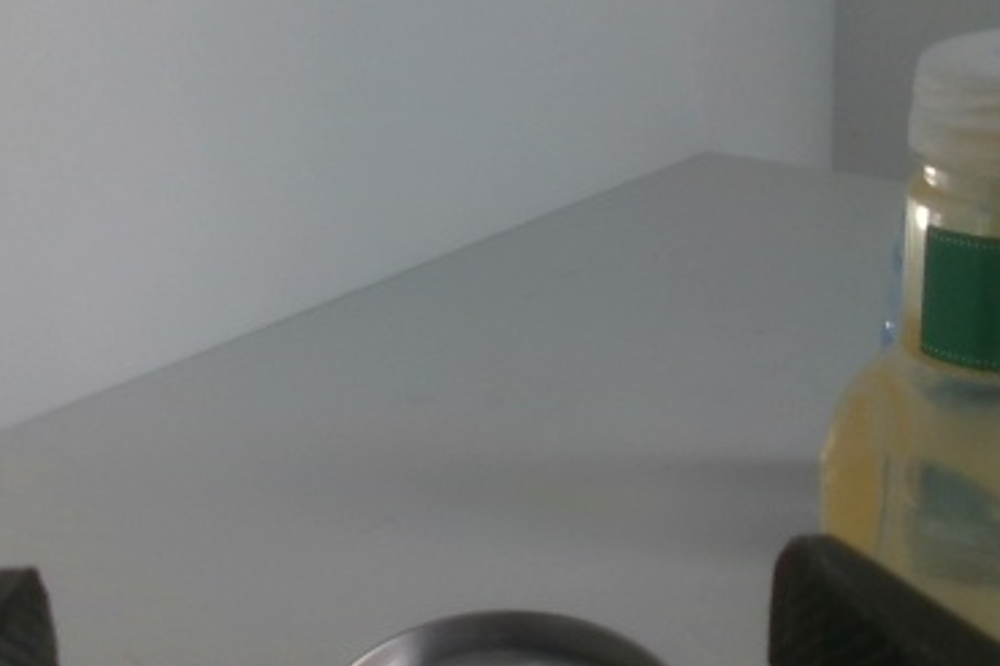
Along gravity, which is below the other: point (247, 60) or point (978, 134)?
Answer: point (247, 60)
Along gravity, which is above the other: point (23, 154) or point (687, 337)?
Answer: point (23, 154)
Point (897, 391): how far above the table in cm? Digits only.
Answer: 14.1
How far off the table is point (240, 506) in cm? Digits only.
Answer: 0.0
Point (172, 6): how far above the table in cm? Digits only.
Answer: 18.5
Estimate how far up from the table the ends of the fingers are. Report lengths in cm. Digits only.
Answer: 19.1
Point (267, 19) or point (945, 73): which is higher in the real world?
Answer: point (945, 73)
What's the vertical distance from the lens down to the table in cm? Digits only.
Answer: 26.7
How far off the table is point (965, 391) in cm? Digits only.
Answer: 14.5
